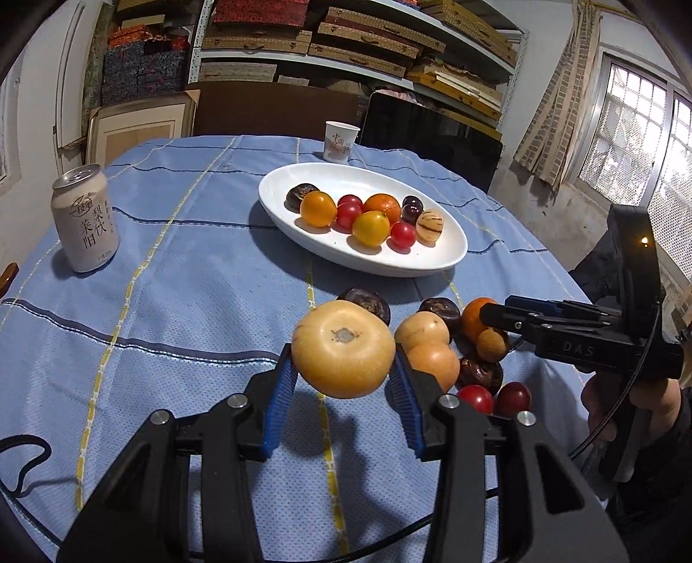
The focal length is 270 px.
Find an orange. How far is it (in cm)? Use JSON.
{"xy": [380, 202], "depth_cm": 28.9}
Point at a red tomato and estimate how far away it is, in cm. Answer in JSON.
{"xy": [476, 396], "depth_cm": 14.6}
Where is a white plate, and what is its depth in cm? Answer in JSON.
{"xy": [340, 180], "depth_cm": 38.1}
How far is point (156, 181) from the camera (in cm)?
30.5
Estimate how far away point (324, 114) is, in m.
1.147
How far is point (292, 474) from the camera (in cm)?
11.3
